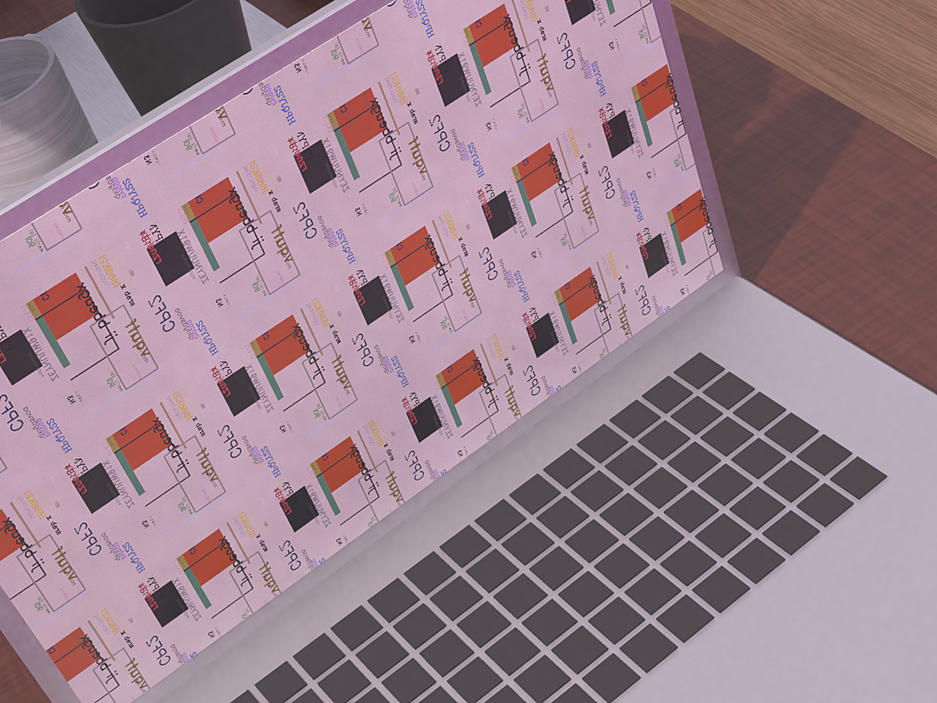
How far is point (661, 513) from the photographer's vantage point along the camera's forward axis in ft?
2.245

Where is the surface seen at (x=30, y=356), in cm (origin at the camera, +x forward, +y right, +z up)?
(58.7, -15.4, -0.2)

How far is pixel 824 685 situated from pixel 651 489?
0.393 ft

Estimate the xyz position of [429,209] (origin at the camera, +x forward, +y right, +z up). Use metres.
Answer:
(0.661, -0.015, 0.056)

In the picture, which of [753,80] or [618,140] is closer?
[618,140]

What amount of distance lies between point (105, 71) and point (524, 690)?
58.2 centimetres

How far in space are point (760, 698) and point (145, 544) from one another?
0.240 meters

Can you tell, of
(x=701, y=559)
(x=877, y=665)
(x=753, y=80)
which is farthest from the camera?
(x=753, y=80)

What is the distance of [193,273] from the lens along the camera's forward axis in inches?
24.07

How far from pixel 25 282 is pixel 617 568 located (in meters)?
0.257

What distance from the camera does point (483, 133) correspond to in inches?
26.08

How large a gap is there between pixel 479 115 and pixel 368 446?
0.143 m

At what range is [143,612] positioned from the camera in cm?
65.5

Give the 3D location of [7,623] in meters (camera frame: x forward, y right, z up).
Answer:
(0.623, -0.172, -0.102)

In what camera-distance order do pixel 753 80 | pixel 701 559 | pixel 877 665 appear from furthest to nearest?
pixel 753 80 > pixel 701 559 > pixel 877 665

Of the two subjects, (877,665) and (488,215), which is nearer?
(877,665)

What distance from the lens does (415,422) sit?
69.8 centimetres

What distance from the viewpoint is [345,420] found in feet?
2.220

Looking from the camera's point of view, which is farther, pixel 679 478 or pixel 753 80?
pixel 753 80

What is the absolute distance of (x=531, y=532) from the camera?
0.692m

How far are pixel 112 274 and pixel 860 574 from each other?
30.3 cm

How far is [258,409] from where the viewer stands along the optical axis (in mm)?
650

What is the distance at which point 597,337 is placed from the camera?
0.739 metres
